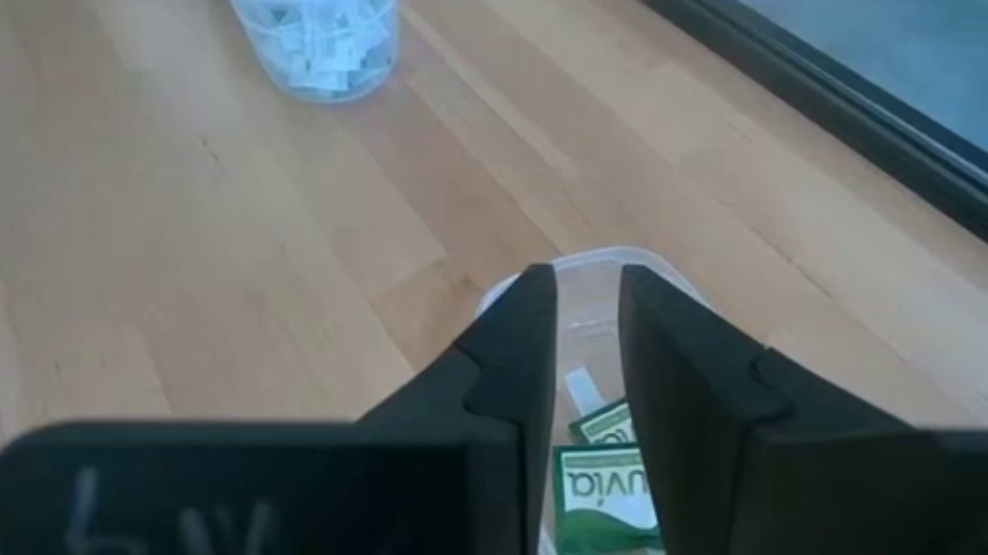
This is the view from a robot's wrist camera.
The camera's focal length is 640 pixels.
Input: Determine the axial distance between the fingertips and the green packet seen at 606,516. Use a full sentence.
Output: The forward offset of the green packet seen at 606,516 from the gripper's fingertips along the gripper's pointing direction is 8.3 centimetres.
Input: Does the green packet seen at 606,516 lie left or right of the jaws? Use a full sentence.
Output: For alignment with the green packet seen at 606,516, the direction of travel is right.
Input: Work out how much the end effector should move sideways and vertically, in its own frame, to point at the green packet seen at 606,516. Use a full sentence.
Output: The alignment correction needed for the green packet seen at 606,516 in the gripper's frame is 1.9 centimetres to the right and 13.8 centimetres down.
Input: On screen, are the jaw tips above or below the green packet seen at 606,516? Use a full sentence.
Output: The jaw tips appear above the green packet seen at 606,516 in the picture.
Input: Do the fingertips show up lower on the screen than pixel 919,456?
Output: No.
